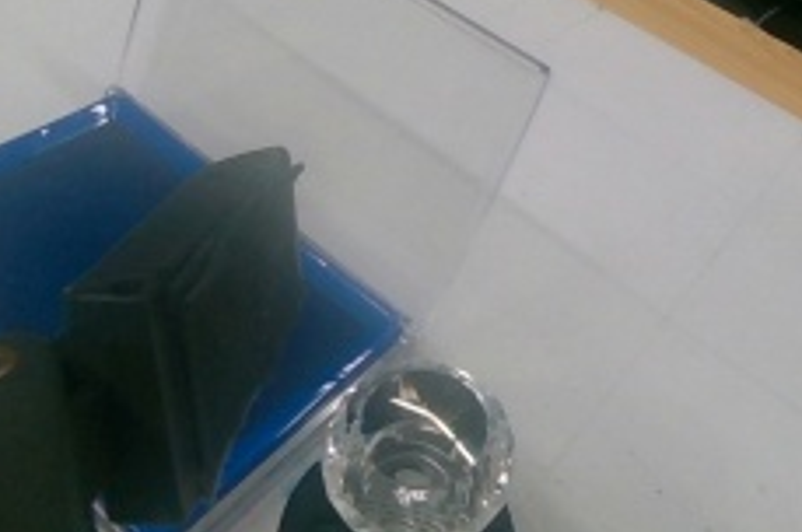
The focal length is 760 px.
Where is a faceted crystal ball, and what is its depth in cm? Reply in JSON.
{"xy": [418, 460], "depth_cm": 13.4}
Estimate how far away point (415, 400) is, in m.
0.139
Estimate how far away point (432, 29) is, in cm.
20.4
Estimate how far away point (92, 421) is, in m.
0.063
